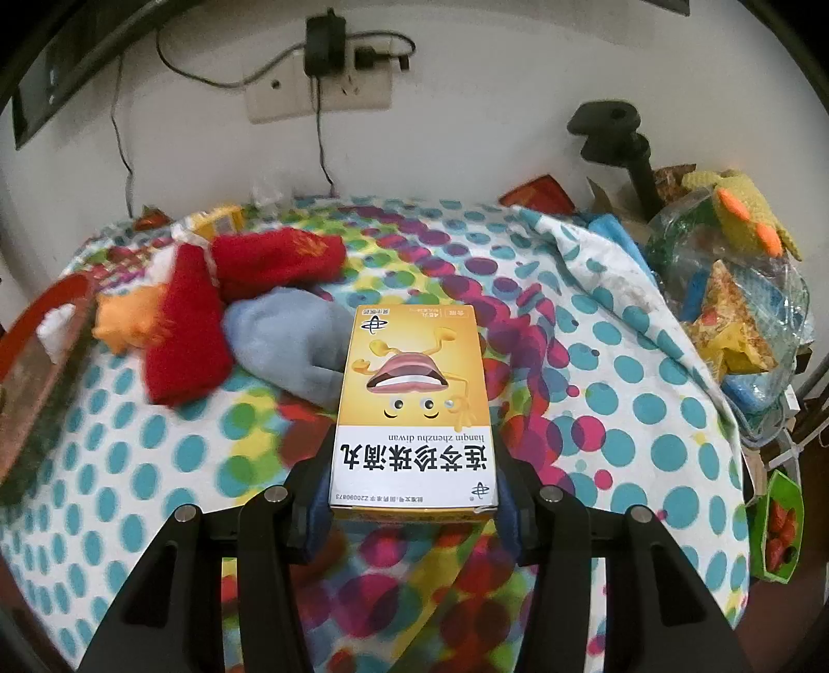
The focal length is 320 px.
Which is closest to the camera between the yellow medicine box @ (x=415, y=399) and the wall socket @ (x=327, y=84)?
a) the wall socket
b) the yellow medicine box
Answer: b
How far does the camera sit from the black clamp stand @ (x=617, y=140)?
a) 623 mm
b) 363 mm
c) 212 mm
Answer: c
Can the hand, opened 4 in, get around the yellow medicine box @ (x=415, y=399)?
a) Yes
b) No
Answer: a
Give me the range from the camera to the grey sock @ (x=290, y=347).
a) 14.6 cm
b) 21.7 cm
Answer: a
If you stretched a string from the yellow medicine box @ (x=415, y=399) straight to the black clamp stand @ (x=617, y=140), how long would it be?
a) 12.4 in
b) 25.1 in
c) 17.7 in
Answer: a
